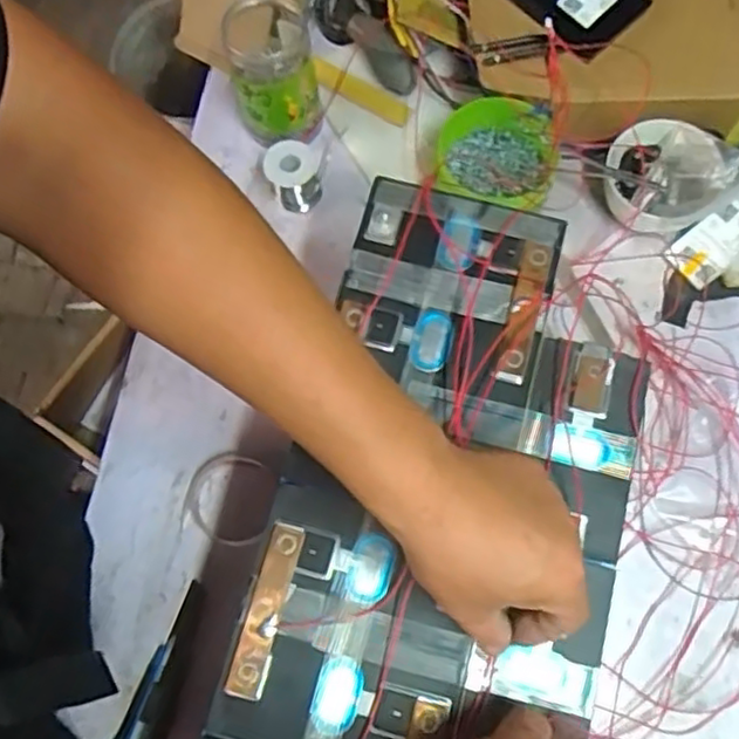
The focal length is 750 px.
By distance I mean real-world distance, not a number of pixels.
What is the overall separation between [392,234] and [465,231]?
2.12 inches

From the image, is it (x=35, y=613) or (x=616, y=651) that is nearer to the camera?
(x=35, y=613)

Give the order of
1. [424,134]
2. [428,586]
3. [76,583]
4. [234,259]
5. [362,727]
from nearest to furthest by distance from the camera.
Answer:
[234,259], [428,586], [362,727], [76,583], [424,134]

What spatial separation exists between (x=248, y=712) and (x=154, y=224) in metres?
0.292

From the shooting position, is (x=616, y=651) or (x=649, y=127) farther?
(x=649, y=127)

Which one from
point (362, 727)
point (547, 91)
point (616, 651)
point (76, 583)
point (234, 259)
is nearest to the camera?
point (234, 259)

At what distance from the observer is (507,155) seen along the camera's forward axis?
2.621ft

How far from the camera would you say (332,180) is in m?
0.833

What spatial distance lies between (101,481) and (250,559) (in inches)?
6.57

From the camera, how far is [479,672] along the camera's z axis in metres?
0.452

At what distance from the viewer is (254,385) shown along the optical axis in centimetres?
36.3

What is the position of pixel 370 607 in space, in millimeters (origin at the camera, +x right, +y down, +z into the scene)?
(1, 151, 469)

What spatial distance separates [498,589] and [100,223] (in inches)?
10.26

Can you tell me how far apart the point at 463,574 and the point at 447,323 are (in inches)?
8.31

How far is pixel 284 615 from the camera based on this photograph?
46.7 cm

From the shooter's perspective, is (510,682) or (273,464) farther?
(273,464)

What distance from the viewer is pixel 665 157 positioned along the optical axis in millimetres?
773

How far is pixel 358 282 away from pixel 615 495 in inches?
9.18

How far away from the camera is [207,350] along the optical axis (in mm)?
363

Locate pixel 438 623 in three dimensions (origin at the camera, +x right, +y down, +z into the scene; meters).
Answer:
(0.044, 0.161, 0.464)

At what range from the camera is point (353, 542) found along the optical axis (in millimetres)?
480

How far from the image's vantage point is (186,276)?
347mm

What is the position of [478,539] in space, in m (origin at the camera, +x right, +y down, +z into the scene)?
(0.056, 0.087, 0.377)
